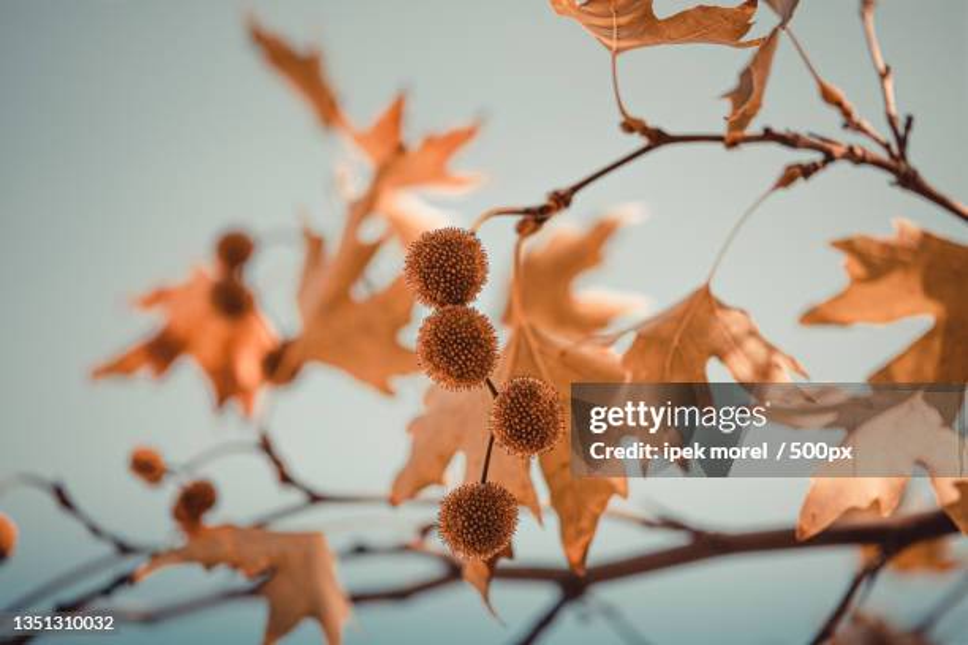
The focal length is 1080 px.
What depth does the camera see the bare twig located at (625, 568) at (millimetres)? 450mm
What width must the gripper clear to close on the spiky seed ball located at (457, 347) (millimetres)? 26mm
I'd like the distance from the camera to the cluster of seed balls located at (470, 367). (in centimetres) 33.8cm
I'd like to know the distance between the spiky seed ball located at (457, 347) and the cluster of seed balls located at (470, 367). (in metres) 0.008m
